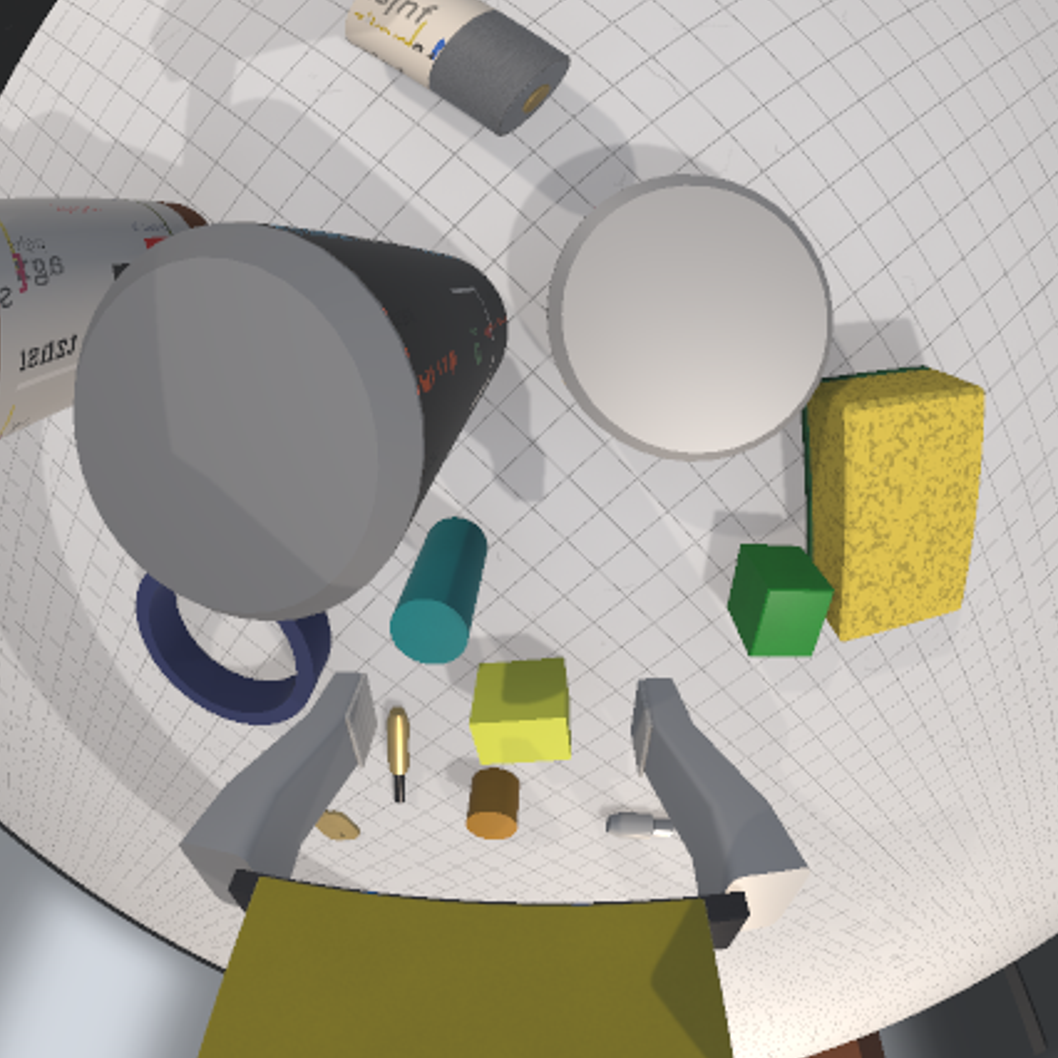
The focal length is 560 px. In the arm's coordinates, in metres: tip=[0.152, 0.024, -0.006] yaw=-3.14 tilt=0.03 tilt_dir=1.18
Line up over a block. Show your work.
Block: at (522, 711)
Where the gripper would land: (518, 555)
Offset right in the picture ~ 0.003 m
Offset up in the picture ~ -0.051 m
Picture right, in the arm's axes = (cos(yaw), sin(yaw)) = (cos(-3.14), sin(-3.14)) = (-1.000, -0.002)
Picture up, in the arm's axes = (-sin(yaw), cos(yaw)) = (0.002, -1.000)
Move = offset right * picture right + offset up * picture up = 0.003 * (-1.000, -0.002) + (-0.051) * (0.002, -1.000) = (-0.003, 0.051) m
Goal = tip + move = (0.152, 0.024) + (-0.003, 0.051) = (0.149, 0.075) m
Length of the move = sqrt((-0.003)**2 + 0.051**2) = 0.051 m
Lined up already (within 0.02 m)? 0.051 >= 0.02, so no
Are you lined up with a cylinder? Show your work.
Cylinder: at (440, 594)
Where the gripper would land: (518, 555)
Offset right in the picture ~ -0.019 m
Offset up in the picture ~ 0.015 m, after correcting for the viewing angle (in raw pixels, the point is below the landing spot)
Picture right, in the arm's axes = (cos(yaw), sin(yaw)) = (cos(-3.14), sin(-3.14)) = (-1.000, -0.002)
Picture up, in the arm's axes = (-sin(yaw), cos(yaw)) = (0.002, -1.000)
Move = offset right * picture right + offset up * picture up = -0.019 * (-1.000, -0.002) + 0.015 * (0.002, -1.000) = (0.019, -0.015) m
Goal = tip + move = (0.152, 0.024) + (0.019, -0.015) = (0.171, 0.009) m
Length of the move = sqrt(0.019**2 + (-0.015)**2) = 0.024 m
Lined up (within 0.02 m)? 0.024 >= 0.02, so no
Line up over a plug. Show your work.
Plug: at (398, 751)
Where the gripper would land: (518, 555)
Offset right in the picture ~ -0.059 m
Offset up in the picture ~ -0.103 m
Picture right, in the arm's axes = (cos(yaw), sin(yaw)) = (cos(-3.14), sin(-3.14)) = (-1.000, -0.002)
Picture up, in the arm's axes = (-sin(yaw), cos(yaw)) = (0.002, -1.000)
Move = offset right * picture right + offset up * picture up = -0.059 * (-1.000, -0.002) + (-0.103) * (0.002, -1.000) = (0.059, 0.103) m
Goal = tip + move = (0.152, 0.024) + (0.059, 0.103) = (0.211, 0.127) m
Length of the move = sqrt(0.059**2 + 0.103**2) = 0.119 m
Lined up already (within 0.02 m)? 0.119 >= 0.02, so no
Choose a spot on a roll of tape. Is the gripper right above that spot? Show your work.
Roll of tape: at (222, 681)
Where the gripper would land: (518, 555)
Offset right in the picture ~ -0.148 m
Offset up in the picture ~ -0.068 m
Picture right, in the arm's axes = (cos(yaw), sin(yaw)) = (cos(-3.14), sin(-3.14)) = (-1.000, -0.002)
Picture up, in the arm's axes = (-sin(yaw), cos(yaw)) = (0.002, -1.000)
Move = offset right * picture right + offset up * picture up = -0.148 * (-1.000, -0.002) + (-0.068) * (0.002, -1.000) = (0.148, 0.068) m
Goal = tip + move = (0.152, 0.024) + (0.148, 0.068) = (0.300, 0.092) m
Length of the move = sqrt(0.148**2 + 0.068**2) = 0.163 m
Lined up (within 0.02 m)? 0.163 >= 0.02, so no
